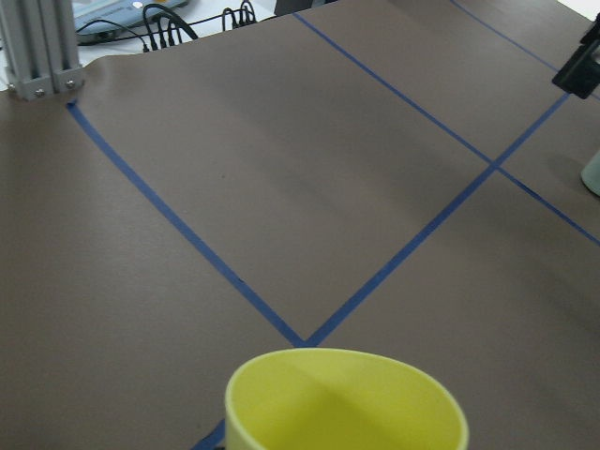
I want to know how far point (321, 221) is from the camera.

45.3 cm.

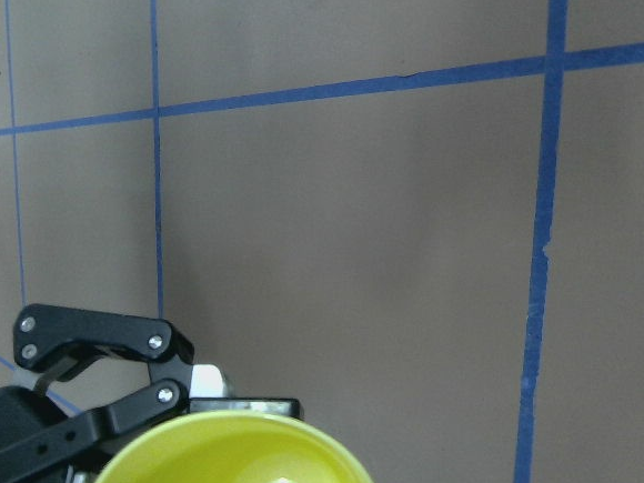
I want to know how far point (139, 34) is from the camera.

55.0 cm.

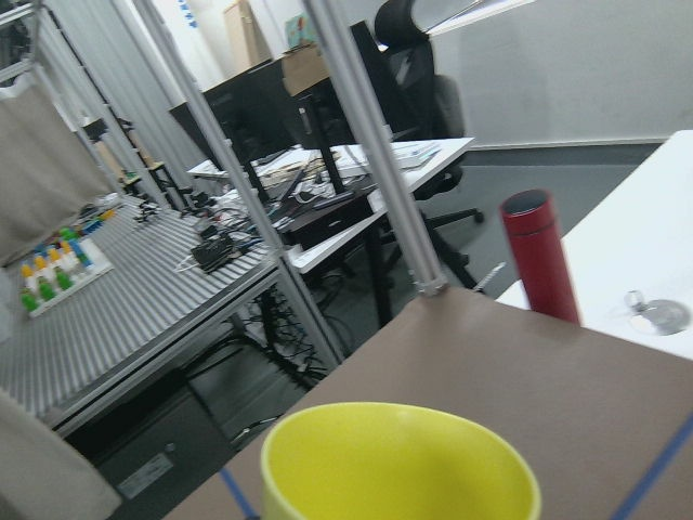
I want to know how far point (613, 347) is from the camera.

53.7 cm.

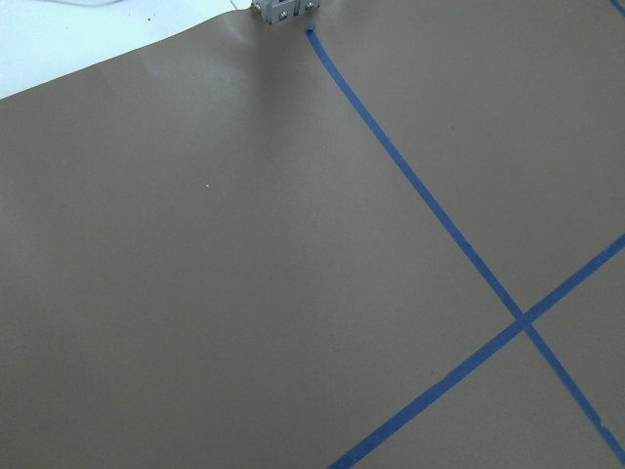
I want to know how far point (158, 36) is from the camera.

43.7 cm.

